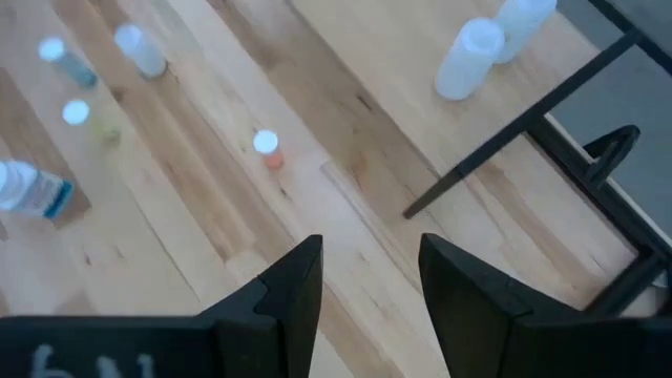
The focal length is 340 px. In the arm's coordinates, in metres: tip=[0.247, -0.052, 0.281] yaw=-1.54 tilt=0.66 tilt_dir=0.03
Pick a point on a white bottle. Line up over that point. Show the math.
White bottle: pixel (473, 56)
Going straight down, the gripper lands at: (349, 284)
Error right in the picture ≈ 0.082 m
Error up in the picture ≈ 0.146 m
Picture right, in the arm's axes = (cos(yaw), sin(yaw)) = (cos(-1.54), sin(-1.54)) = (0.031, -1.000)
Picture up, in the arm's axes = (-sin(yaw), cos(yaw)) = (1.000, 0.031)
Move = error right * picture right + error up * picture up = 0.082 * (0.031, -1.000) + 0.146 * (1.000, 0.031) = (0.149, -0.077) m
Goal = tip + move = (0.247, -0.052) + (0.149, -0.077) = (0.396, -0.129) m
Length of the move = sqrt(0.149^2 + (-0.077)^2) = 0.168 m
Already lined up (within 0.02 m)? 0.168 >= 0.02, so no
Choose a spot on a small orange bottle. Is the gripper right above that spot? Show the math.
Small orange bottle: pixel (267, 145)
Going straight down, the gripper lands at: (349, 284)
Error right in the picture ≈ -0.088 m
Error up in the picture ≈ 0.140 m
Picture right, in the arm's axes = (cos(yaw), sin(yaw)) = (cos(-1.54), sin(-1.54)) = (0.031, -1.000)
Picture up, in the arm's axes = (-sin(yaw), cos(yaw)) = (1.000, 0.031)
Move = error right * picture right + error up * picture up = -0.088 * (0.031, -1.000) + 0.140 * (1.000, 0.031) = (0.137, 0.092) m
Goal = tip + move = (0.247, -0.052) + (0.137, 0.092) = (0.384, 0.040) m
Length of the move = sqrt(0.137^2 + 0.092^2) = 0.165 m
Lined up (within 0.02 m)? 0.165 >= 0.02, so no
